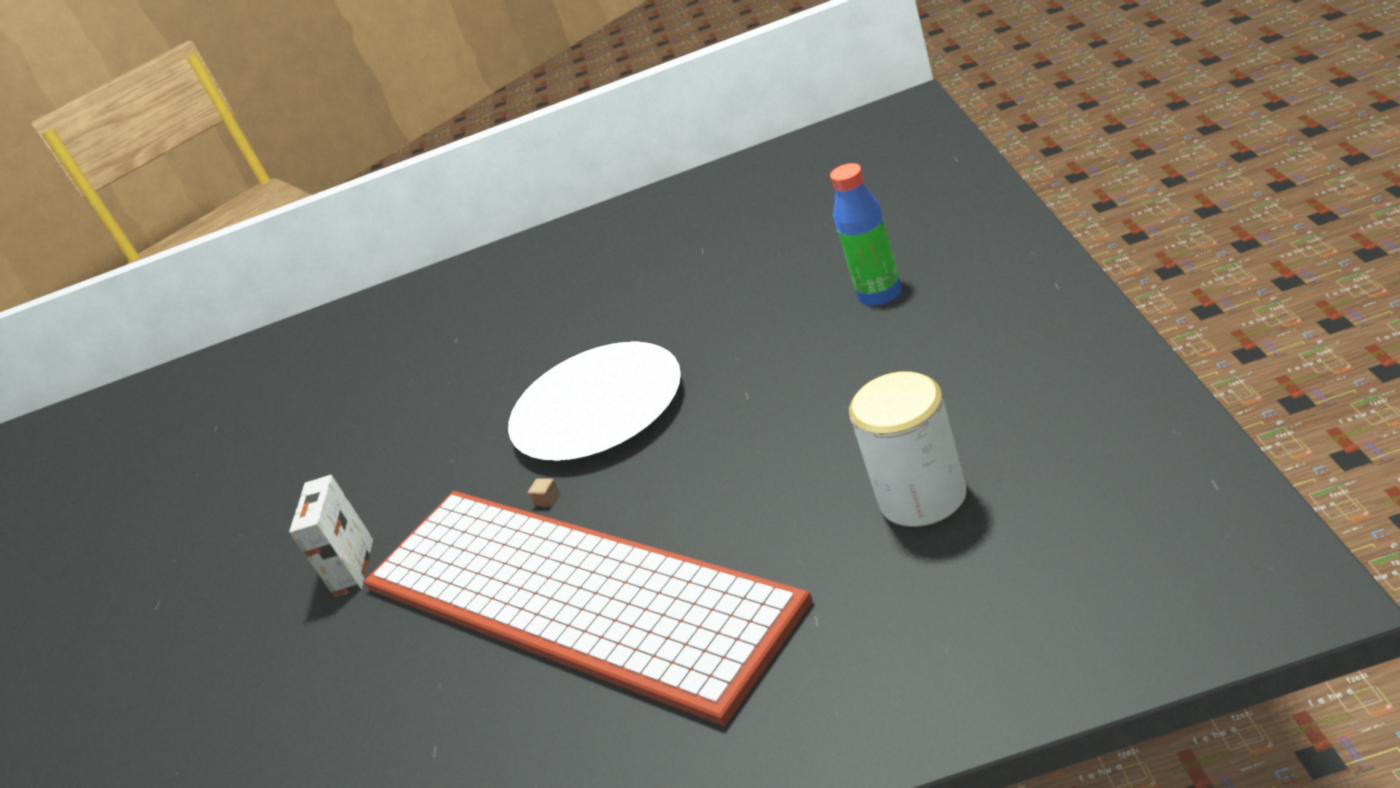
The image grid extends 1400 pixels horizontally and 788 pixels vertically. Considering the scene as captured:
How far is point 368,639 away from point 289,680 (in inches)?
3.06

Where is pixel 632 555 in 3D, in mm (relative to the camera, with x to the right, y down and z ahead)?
(-59, 140, 1079)

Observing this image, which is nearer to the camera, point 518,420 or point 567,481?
point 567,481

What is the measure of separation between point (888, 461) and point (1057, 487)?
145 millimetres

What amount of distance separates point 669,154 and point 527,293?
13.23 inches

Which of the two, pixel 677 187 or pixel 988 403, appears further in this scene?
pixel 677 187

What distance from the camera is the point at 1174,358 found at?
42.57 inches

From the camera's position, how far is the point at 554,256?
1626mm

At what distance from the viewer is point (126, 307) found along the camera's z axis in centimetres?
177.4

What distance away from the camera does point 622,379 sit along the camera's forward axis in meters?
1.331

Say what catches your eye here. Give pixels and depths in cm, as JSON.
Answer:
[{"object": "box", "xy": [332, 536], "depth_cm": 116.6}, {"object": "cube", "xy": [543, 492], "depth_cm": 118.9}]

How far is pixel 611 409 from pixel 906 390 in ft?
1.315

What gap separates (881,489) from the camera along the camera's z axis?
100.7 centimetres

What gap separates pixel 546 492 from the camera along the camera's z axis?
1191 millimetres

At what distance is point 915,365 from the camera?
1192 mm

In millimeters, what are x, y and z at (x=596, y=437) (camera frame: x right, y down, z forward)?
(-105, 44, 1261)

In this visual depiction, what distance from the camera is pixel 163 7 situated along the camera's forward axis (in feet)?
12.806

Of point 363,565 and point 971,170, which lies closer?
point 363,565
